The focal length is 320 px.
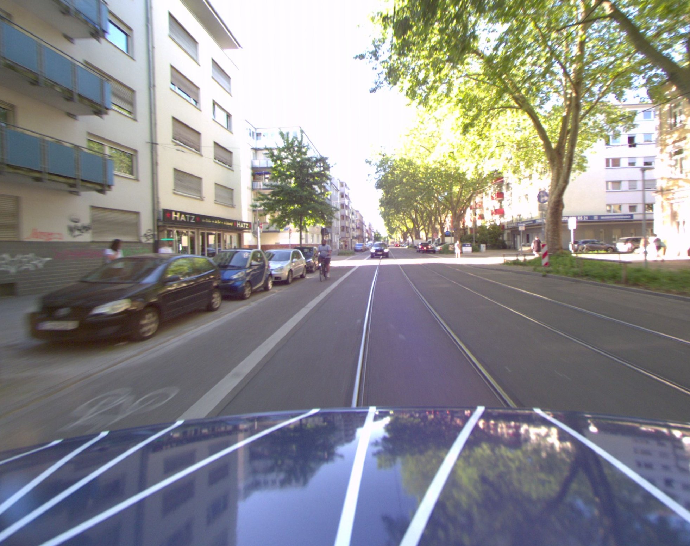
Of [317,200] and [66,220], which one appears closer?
[66,220]

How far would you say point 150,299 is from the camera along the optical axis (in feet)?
20.0

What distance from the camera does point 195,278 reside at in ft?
25.0

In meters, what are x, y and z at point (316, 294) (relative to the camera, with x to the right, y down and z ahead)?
(-0.92, 0.73, 11.49)

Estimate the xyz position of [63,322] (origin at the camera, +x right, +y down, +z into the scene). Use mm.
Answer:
(-4173, 706, 5284)

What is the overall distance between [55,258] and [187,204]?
25.4 ft

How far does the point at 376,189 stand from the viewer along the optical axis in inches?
1788

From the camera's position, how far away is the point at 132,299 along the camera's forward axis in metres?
5.82

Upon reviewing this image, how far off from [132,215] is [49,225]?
3.62 m

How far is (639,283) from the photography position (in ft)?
31.2

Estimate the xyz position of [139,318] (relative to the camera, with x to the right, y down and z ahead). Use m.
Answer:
(-3.48, 0.75, 5.93)

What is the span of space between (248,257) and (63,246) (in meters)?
6.68

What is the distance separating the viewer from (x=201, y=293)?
7747 mm

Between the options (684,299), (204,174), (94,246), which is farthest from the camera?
(204,174)

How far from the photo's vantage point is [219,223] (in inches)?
835

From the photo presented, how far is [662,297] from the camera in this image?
8.28 metres

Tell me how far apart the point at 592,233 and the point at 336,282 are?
3667 centimetres

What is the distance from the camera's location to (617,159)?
3538 cm

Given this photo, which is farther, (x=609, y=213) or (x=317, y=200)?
(x=609, y=213)

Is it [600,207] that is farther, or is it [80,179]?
[600,207]

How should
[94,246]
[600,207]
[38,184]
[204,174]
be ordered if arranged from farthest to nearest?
[600,207]
[204,174]
[94,246]
[38,184]

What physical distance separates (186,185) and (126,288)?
1448cm

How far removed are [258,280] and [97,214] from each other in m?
7.60
